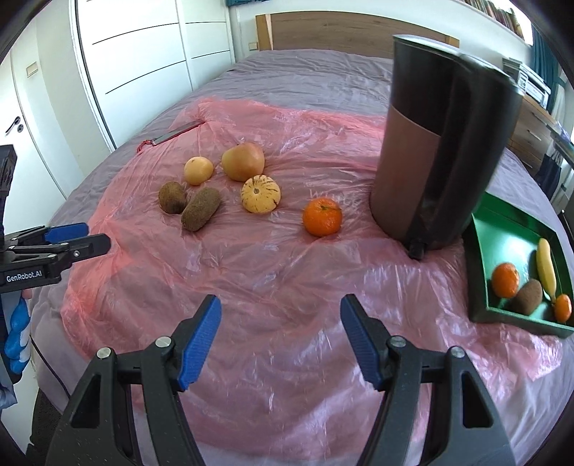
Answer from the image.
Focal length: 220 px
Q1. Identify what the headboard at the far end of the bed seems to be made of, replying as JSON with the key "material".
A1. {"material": "wood"}

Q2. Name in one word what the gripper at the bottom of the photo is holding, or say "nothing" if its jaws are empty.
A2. Nothing

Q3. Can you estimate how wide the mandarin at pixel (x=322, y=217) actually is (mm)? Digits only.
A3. 48

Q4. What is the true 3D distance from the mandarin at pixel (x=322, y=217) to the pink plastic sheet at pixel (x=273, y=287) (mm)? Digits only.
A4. 97

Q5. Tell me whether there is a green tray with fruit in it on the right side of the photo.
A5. Yes, a green tray on the right has fruit in it.

